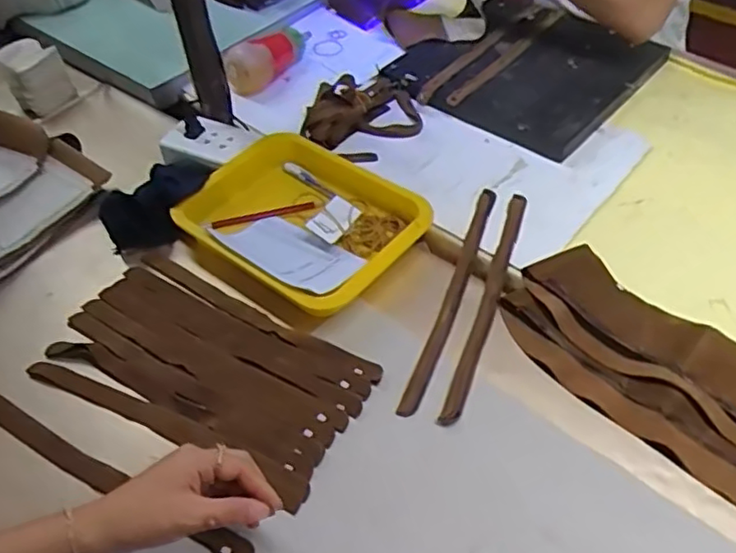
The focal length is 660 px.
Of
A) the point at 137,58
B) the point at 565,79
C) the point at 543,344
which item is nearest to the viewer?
the point at 543,344

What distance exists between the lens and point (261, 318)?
670 mm

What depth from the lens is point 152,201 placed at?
2.374ft

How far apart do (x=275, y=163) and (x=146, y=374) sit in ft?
1.001

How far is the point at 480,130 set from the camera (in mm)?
844

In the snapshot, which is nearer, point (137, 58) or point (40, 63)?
point (40, 63)

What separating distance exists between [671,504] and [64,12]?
1.058 meters

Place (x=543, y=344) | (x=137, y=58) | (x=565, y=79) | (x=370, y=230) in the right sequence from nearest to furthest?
(x=543, y=344)
(x=370, y=230)
(x=565, y=79)
(x=137, y=58)

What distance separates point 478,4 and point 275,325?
0.603 meters

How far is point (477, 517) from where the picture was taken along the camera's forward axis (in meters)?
0.529

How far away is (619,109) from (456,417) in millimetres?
507

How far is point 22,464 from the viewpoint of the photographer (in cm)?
58.0

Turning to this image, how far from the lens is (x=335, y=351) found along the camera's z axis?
25.20 inches

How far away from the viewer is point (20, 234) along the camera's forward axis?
2.398ft

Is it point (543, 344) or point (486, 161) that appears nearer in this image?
point (543, 344)

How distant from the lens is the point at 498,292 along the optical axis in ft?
2.264

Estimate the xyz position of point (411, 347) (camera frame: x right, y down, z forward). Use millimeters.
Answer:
(43, 69, 640)

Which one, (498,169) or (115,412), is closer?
(115,412)

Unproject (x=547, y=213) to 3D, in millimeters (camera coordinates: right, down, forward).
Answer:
(204, -72, 748)

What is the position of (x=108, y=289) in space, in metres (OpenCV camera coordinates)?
(-0.277, 0.014, 0.701)

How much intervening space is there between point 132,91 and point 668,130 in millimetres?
724

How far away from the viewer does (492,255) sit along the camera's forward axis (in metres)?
0.717

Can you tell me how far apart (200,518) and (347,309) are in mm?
273
